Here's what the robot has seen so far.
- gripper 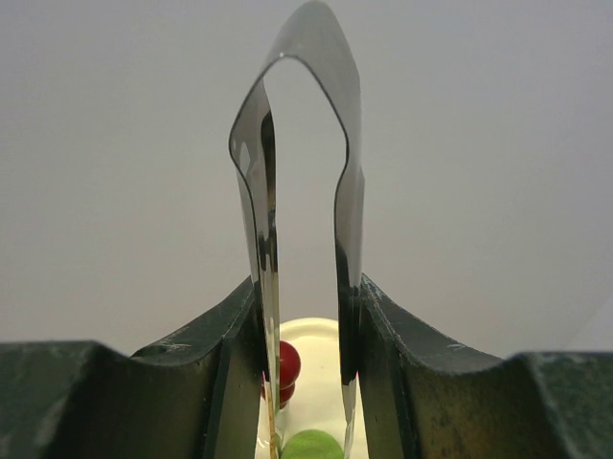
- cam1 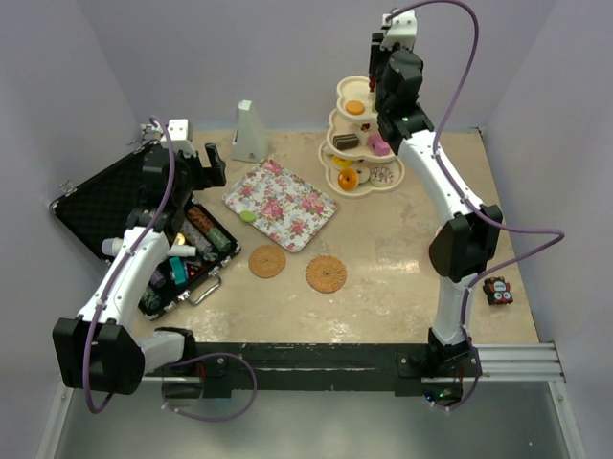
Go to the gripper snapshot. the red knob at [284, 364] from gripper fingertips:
9.5 centimetres
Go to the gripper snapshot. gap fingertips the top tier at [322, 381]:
18.1 centimetres
